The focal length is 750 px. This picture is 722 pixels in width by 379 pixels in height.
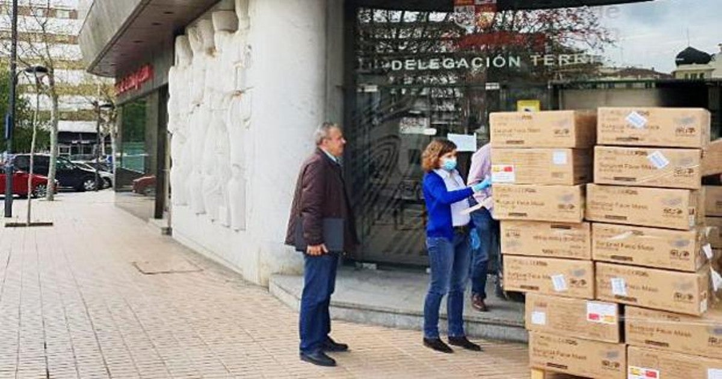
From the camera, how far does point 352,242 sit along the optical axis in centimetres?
591

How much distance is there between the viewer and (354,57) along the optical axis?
30.8ft

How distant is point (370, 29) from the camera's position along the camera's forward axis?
9.38 meters

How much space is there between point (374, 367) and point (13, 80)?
16.0 meters

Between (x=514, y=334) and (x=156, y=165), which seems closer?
(x=514, y=334)

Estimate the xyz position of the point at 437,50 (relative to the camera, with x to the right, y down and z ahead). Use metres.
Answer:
(0.92, -1.67, 8.98)

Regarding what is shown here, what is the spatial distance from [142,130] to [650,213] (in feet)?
51.9

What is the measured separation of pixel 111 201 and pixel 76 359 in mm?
21029

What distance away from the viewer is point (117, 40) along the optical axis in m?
15.2

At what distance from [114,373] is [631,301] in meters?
3.60

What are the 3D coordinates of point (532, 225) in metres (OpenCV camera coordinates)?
(1.16, 0.25, 5.06)

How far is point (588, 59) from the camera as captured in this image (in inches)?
323

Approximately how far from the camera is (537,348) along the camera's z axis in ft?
16.7

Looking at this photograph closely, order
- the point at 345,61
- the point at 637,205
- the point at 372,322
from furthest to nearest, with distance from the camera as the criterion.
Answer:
the point at 345,61 → the point at 372,322 → the point at 637,205

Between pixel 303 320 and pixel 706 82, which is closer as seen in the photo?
pixel 303 320

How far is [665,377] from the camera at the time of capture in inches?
180

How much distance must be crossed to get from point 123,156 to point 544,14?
15545mm

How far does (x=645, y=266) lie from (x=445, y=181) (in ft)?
5.68

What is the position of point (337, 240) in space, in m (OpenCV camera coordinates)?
(-0.18, 0.39, 5.65)

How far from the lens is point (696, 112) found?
14.9 feet

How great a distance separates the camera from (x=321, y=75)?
28.6 feet

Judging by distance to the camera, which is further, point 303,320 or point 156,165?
point 156,165

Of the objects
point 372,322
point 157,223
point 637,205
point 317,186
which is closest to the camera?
point 637,205
